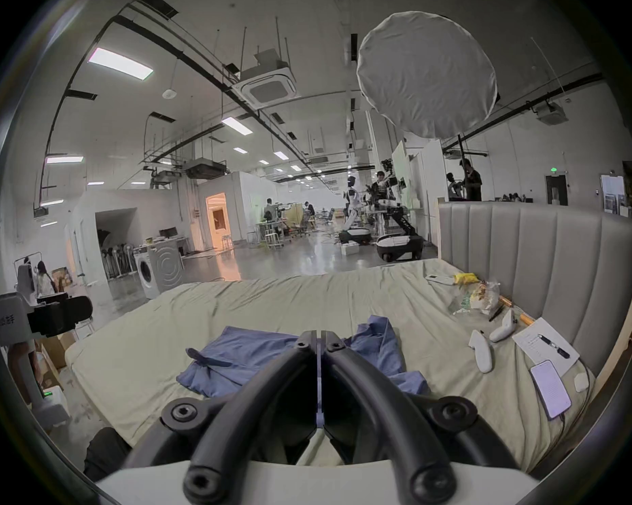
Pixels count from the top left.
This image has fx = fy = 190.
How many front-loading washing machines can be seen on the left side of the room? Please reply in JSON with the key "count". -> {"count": 1}
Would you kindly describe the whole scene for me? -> This is a wide, fisheye view of a large indoor workspace with a shiny floor and ceiling lights, seen from behind a dark gripper. In front is a bed with a pale green cover, a crumpled blue cloth and various small items near one side. Robotic equipment, furniture and a few people are visible farther back.
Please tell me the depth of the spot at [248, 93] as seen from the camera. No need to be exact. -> 8 ft or so.
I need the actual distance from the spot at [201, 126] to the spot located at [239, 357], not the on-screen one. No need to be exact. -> They're about 25 ft apart.
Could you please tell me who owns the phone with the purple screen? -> The photo can't show that.
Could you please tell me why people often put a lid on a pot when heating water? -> A lid traps heat and steam, so the water boils faster and uses less energy.
